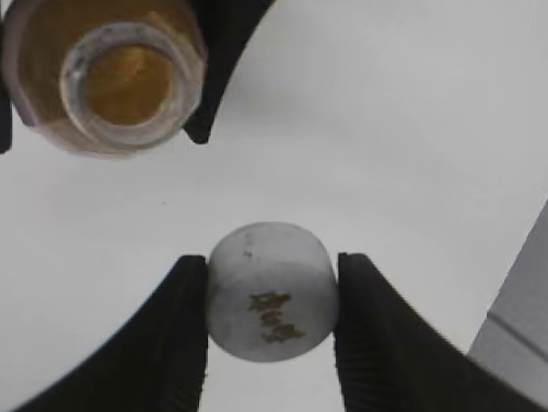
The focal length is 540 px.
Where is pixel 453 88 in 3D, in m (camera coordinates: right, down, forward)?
(0.139, -0.091, 0.413)

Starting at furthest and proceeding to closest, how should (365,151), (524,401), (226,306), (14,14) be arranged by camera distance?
(365,151), (14,14), (226,306), (524,401)

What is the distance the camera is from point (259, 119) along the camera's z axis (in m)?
0.37

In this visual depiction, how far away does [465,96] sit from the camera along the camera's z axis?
1.376ft

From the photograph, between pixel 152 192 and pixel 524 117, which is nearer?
pixel 152 192

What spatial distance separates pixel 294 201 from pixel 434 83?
13.9cm

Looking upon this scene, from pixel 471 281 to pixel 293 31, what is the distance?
289 millimetres

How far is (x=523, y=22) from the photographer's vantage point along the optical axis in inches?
16.21

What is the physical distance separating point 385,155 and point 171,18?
0.937 ft

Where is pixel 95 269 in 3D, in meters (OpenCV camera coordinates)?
(-0.120, 0.042, 0.366)

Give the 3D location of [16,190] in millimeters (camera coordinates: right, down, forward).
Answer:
(-156, -10, 329)

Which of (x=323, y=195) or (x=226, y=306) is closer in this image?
(x=226, y=306)

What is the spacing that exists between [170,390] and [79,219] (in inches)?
11.51

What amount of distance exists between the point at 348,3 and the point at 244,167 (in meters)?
0.13

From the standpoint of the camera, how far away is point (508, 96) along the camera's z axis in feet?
1.42

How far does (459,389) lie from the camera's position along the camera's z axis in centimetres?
7.1

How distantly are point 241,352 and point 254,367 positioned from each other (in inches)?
13.53

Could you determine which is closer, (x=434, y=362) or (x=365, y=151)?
(x=434, y=362)

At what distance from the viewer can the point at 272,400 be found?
1.524 feet

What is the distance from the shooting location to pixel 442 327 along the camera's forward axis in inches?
19.96

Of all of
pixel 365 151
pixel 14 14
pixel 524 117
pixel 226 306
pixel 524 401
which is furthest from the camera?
pixel 524 117

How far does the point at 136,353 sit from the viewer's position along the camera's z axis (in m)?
0.08

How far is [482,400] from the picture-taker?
6.9 cm
